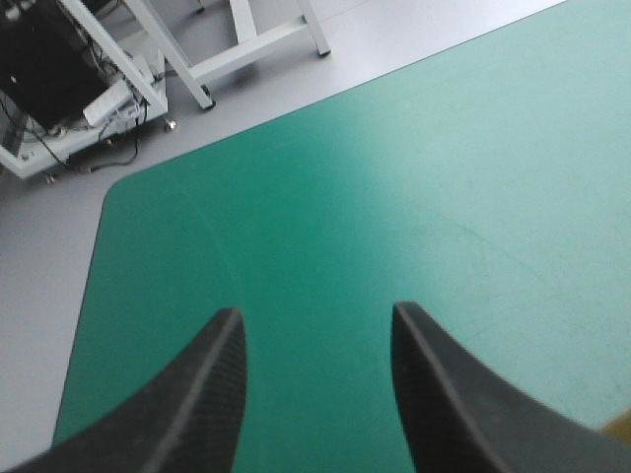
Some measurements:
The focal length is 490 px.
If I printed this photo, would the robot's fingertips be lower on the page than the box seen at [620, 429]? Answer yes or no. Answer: No.
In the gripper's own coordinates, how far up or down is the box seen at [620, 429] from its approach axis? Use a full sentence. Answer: To bring the jaws onto the box seen at [620, 429] vertically in the wrist view, the gripper should travel 16 cm down.
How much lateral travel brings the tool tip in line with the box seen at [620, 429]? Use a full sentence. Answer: The lateral move that lines the hand up with the box seen at [620, 429] is 19 cm to the right.
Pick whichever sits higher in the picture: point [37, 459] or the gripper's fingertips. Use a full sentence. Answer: In the picture, the gripper's fingertips appear higher than point [37, 459].
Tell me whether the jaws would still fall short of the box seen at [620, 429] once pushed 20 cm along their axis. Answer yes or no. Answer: no
